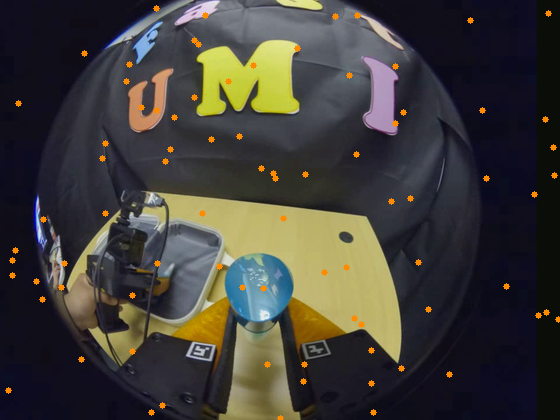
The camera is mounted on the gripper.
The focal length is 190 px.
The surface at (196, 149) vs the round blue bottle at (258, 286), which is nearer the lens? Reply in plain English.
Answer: Of the surface at (196, 149) and the round blue bottle at (258, 286), the shallower in depth is the round blue bottle at (258, 286).
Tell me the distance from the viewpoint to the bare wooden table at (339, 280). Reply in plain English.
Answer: The depth at the bare wooden table at (339, 280) is 45.6 centimeters.
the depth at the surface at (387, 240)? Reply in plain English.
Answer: Seen from the camera, the surface at (387, 240) lies at a depth of 87.1 centimeters.
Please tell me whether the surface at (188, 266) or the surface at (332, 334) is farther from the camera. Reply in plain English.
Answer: Of the surface at (188, 266) and the surface at (332, 334), the one with the larger depth is the surface at (188, 266).
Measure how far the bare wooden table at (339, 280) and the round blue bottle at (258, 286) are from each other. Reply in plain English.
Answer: As the crow flies, the bare wooden table at (339, 280) to the round blue bottle at (258, 286) is 43.5 centimeters.
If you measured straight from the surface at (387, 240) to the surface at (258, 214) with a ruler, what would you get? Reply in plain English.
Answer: The segment joining the surface at (387, 240) and the surface at (258, 214) has a length of 68.2 centimeters.
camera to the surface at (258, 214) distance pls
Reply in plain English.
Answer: The surface at (258, 214) is at a depth of 68.2 centimeters.
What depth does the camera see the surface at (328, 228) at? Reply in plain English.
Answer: The surface at (328, 228) has a depth from the camera of 64.5 centimeters.
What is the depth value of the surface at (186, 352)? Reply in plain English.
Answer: Relative to the camera, the surface at (186, 352) sits at a depth of 5.2 centimeters.
